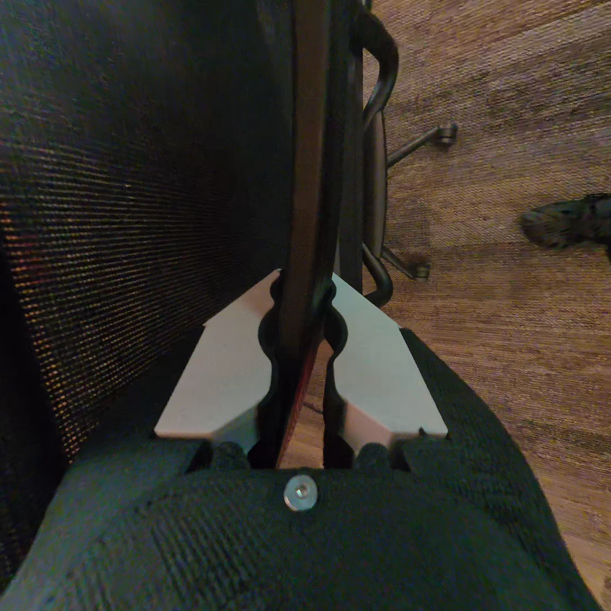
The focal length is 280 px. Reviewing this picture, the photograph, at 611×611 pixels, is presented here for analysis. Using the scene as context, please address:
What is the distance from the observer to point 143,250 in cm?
10.7

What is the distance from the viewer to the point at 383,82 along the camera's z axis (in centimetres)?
24.1

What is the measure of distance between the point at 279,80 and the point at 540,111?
86.6 cm

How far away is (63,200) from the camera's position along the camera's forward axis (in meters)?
0.08

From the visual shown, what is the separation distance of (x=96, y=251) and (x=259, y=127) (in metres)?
0.12

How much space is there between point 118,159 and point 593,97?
1.01 meters

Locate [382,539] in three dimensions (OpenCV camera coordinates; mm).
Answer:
(12, 37, 46)

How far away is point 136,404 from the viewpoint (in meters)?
0.07

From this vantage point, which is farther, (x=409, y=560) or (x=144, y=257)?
(x=144, y=257)

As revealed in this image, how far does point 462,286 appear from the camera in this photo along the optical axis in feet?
2.91

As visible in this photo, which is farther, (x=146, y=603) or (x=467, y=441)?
(x=467, y=441)

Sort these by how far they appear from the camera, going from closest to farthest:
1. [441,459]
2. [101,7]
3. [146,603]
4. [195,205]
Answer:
[146,603]
[441,459]
[101,7]
[195,205]

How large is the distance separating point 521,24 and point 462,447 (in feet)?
3.46

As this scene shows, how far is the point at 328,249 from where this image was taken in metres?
0.09

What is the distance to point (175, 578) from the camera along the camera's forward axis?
0.04 meters

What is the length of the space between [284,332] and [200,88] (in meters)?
0.12

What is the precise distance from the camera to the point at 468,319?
2.969 ft

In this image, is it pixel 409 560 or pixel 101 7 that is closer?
pixel 409 560

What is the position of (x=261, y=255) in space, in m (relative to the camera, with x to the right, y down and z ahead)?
(-0.028, -0.032, 0.176)

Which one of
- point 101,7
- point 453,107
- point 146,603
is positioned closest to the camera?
point 146,603

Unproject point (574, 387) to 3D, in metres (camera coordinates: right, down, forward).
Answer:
(0.769, 0.232, 0.819)

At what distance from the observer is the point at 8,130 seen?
0.226ft

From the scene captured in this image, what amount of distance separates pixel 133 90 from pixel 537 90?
3.213 ft
